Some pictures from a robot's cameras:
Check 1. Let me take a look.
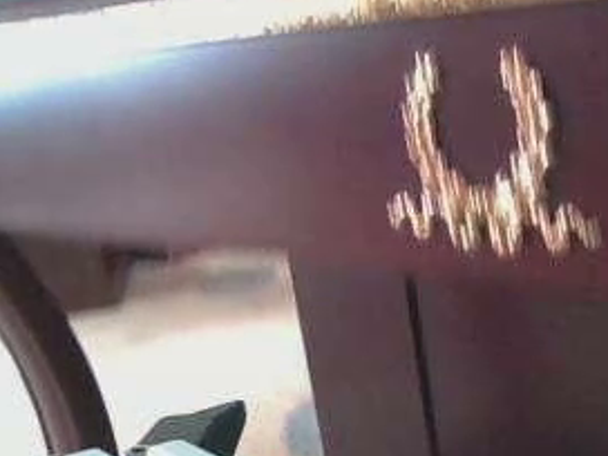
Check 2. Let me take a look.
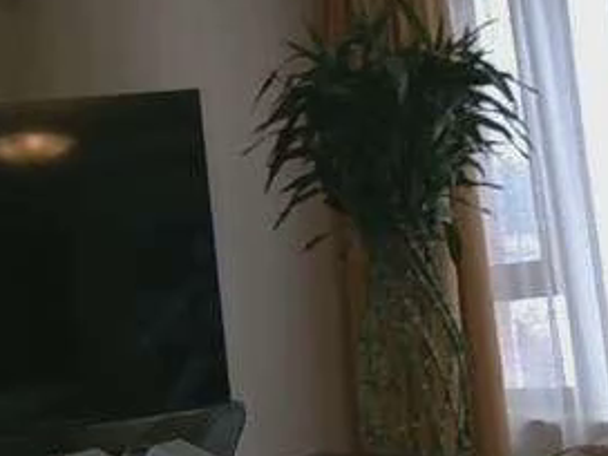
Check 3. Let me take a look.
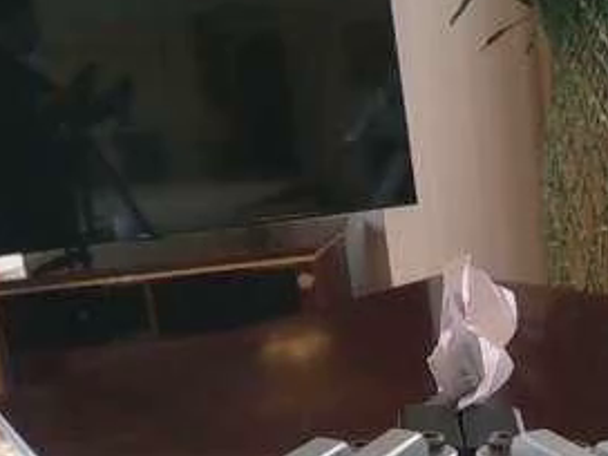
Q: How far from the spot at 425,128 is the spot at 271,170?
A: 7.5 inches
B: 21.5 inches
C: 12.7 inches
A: B
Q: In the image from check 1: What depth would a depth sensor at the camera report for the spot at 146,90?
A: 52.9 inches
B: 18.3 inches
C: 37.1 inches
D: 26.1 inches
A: B
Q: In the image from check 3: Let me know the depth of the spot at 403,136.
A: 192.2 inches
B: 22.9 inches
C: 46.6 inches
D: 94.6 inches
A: D
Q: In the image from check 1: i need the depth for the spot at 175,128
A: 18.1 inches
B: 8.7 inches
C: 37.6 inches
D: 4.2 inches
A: A
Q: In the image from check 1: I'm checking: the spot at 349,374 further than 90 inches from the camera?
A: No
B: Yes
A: A
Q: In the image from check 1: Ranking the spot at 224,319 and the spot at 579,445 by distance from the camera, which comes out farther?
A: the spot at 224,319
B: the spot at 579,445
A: A
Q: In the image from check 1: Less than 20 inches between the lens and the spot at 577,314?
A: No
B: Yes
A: A
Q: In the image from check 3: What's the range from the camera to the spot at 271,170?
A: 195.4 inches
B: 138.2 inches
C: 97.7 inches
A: C
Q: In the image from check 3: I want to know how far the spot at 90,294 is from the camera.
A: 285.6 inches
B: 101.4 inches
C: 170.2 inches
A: B
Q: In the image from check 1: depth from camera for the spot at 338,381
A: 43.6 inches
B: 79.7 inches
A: A
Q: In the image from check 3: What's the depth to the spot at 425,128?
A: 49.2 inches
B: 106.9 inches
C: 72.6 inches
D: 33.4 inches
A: B
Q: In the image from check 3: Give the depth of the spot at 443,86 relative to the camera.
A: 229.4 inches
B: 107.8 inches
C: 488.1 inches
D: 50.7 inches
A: B
